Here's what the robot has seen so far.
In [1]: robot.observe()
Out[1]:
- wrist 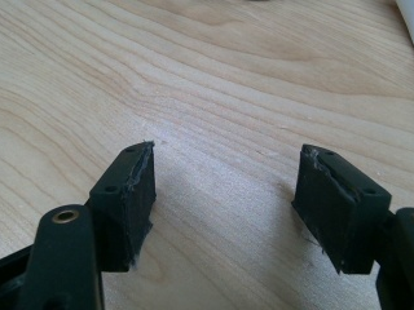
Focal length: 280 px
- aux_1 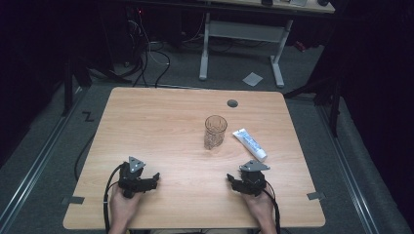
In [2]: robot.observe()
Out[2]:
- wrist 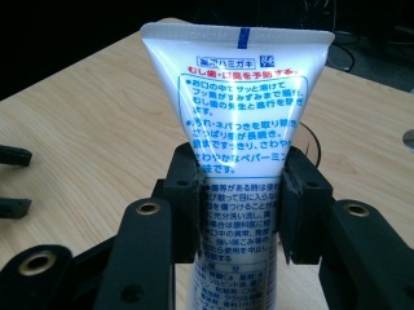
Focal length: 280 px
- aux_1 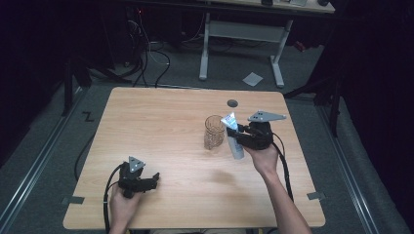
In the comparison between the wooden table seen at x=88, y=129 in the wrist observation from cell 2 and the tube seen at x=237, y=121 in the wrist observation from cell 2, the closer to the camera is the tube.
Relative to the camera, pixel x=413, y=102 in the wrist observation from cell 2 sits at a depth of 363 mm.
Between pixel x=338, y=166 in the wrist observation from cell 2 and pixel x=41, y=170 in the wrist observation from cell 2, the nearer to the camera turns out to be pixel x=338, y=166 in the wrist observation from cell 2.
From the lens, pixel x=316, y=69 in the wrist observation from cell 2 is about 85 mm away.
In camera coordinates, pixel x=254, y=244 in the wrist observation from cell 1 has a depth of 101 mm.
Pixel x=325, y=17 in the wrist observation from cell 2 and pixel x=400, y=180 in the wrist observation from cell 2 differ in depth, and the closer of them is pixel x=400, y=180 in the wrist observation from cell 2.
